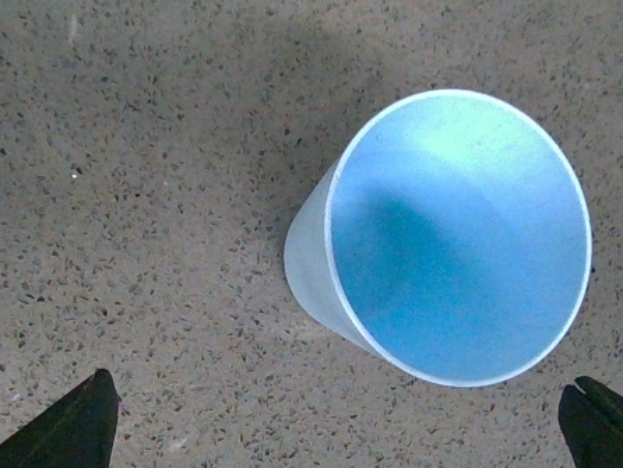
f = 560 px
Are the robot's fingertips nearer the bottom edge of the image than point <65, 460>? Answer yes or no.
No.

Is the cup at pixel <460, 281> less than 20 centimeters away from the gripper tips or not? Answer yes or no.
Yes.

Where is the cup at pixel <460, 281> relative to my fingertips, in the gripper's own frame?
Right by 5.1 centimeters / down by 2.7 centimeters / forward by 8.6 centimeters.

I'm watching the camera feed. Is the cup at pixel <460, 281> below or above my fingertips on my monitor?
Above.

